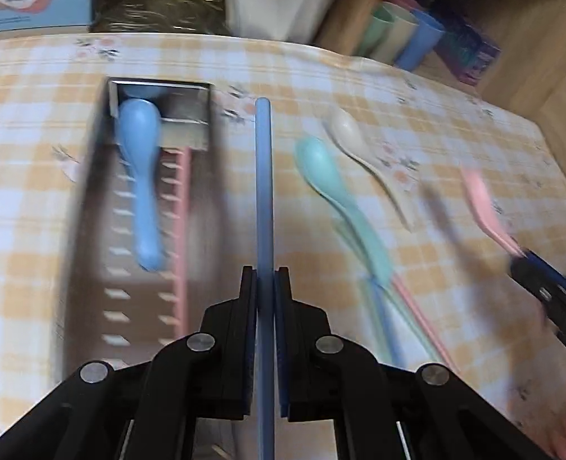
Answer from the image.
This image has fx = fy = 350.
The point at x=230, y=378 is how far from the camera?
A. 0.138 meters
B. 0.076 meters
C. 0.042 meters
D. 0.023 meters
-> B. 0.076 meters
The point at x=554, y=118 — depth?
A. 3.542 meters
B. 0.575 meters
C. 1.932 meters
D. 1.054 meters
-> B. 0.575 meters
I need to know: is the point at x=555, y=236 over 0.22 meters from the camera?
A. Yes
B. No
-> A. Yes
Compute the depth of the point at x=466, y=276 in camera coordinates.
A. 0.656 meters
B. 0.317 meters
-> B. 0.317 meters
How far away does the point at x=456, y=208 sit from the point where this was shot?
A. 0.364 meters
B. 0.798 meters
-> A. 0.364 meters
